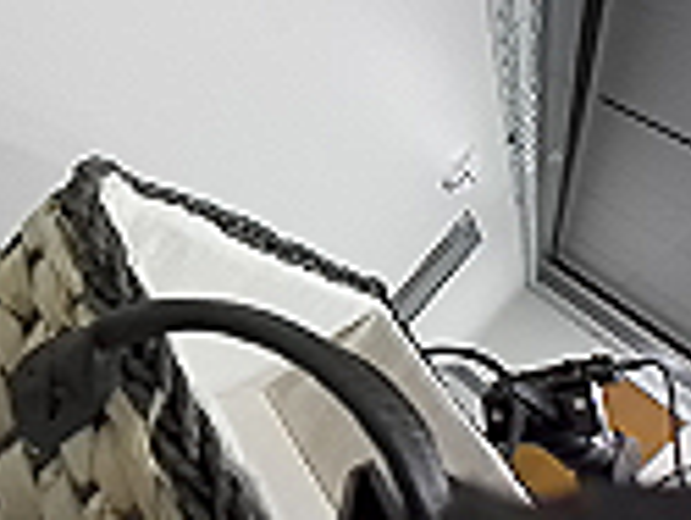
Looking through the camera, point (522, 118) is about 1.47m away.
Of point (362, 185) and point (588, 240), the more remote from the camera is point (588, 240).
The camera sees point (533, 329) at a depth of 3.97m.
